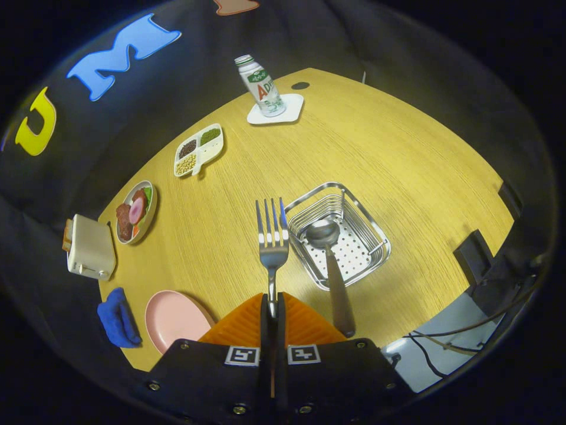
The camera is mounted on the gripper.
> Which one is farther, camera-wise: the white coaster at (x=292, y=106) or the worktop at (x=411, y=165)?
white coaster
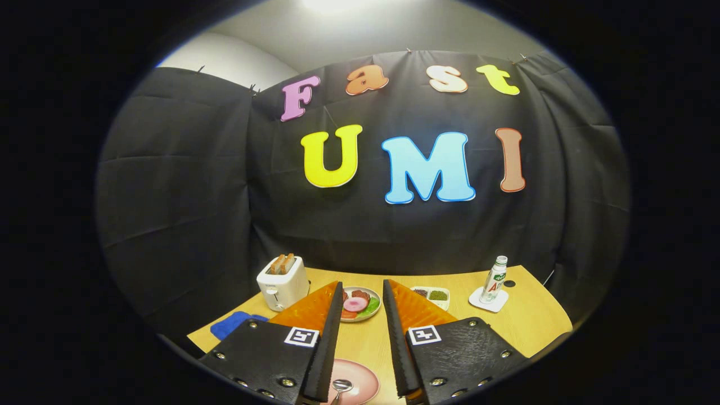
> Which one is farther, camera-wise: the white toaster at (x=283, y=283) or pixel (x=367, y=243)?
pixel (x=367, y=243)
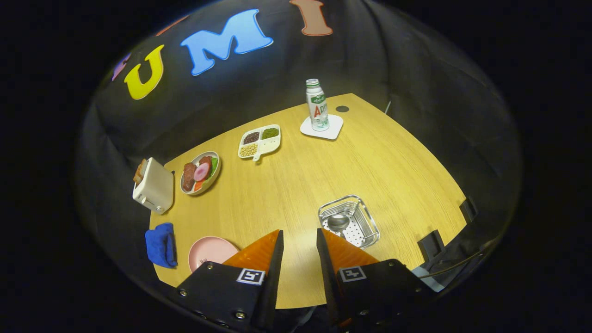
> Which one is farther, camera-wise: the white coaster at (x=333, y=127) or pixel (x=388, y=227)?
white coaster at (x=333, y=127)
